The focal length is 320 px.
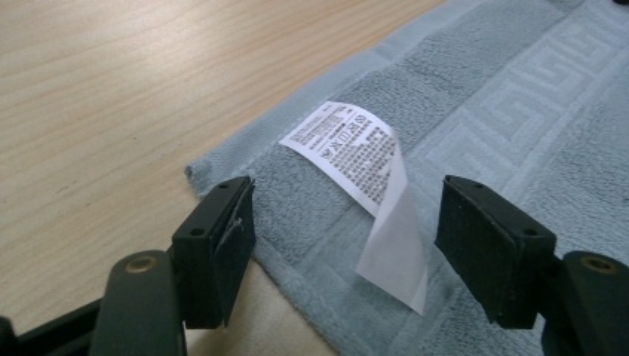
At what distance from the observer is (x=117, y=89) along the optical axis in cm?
13.6

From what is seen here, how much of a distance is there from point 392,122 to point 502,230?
0.087 m

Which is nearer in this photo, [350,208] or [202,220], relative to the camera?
[202,220]

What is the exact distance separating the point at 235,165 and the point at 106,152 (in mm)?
49

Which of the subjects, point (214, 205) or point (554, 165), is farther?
point (554, 165)

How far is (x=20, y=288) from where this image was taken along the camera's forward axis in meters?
0.098

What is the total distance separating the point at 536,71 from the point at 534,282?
16.0 cm

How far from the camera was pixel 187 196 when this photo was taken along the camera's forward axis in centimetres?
11.8

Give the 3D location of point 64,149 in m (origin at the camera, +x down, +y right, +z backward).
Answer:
(-0.011, -0.094, -0.120)

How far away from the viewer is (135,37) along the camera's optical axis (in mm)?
152

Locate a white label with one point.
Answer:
[355,159]

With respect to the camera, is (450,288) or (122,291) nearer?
(122,291)

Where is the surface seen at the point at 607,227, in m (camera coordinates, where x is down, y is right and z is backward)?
(0.021, 0.124, -0.136)

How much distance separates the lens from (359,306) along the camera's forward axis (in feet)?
0.355

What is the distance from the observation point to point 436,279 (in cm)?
10.6

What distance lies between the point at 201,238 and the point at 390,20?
6.82 inches

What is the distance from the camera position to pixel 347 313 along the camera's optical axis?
10.6 centimetres

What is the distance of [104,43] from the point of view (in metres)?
0.148
